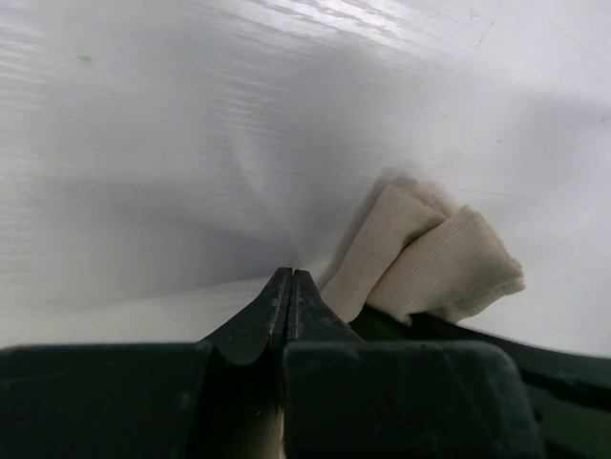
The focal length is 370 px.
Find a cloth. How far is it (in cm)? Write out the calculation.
Position in the image: (416, 257)
Opposite edges: (357, 234), (482, 309)
Apparent size = sqrt((482 - 357)**2 + (309 - 234)**2) = 146 px
Actual size ~ 6.0 cm
Distance = focal length * actual size / apparent size = 370 * 6.0 / 146 = 15.2 cm
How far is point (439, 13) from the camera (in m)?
0.124
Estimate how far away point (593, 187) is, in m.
0.221
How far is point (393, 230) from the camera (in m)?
0.149
